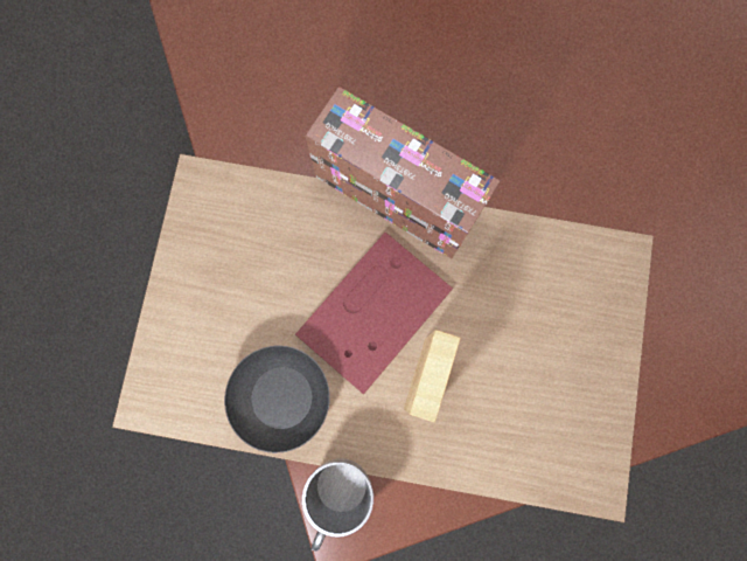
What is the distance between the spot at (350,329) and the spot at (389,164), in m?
0.219
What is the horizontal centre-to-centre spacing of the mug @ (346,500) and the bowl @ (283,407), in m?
0.131
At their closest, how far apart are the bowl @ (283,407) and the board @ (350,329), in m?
0.020
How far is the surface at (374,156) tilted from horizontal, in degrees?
0
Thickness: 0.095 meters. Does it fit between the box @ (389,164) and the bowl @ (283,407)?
yep
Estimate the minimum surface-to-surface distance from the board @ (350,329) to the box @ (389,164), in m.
0.016
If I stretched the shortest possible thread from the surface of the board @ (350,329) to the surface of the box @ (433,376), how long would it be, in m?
0.014
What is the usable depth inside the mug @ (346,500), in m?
0.082
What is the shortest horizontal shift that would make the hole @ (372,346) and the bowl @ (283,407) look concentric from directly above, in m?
0.131
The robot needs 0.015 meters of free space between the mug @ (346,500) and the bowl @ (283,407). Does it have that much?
yep
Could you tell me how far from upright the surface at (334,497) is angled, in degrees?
90
